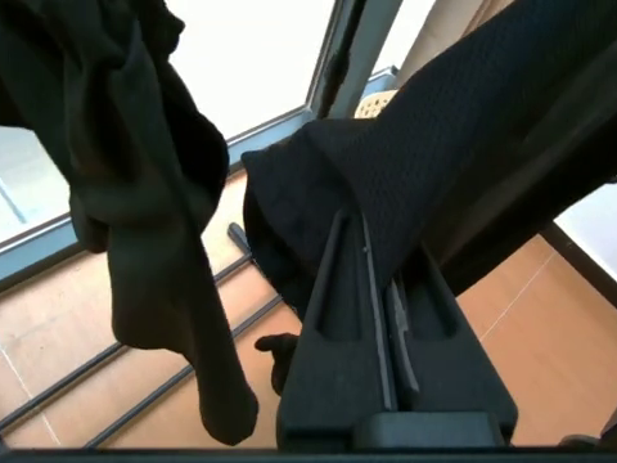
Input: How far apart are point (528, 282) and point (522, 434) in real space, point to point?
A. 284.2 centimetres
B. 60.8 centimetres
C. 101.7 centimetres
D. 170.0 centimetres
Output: B
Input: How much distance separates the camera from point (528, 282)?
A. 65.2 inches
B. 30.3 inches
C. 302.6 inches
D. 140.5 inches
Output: A
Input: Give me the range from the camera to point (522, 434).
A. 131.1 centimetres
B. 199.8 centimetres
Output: A
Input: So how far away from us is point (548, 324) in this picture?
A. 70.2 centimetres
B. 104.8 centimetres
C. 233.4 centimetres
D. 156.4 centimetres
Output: D
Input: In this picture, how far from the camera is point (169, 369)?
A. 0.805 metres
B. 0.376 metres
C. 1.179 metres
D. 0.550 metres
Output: C
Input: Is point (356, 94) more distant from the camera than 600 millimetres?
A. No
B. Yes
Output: B
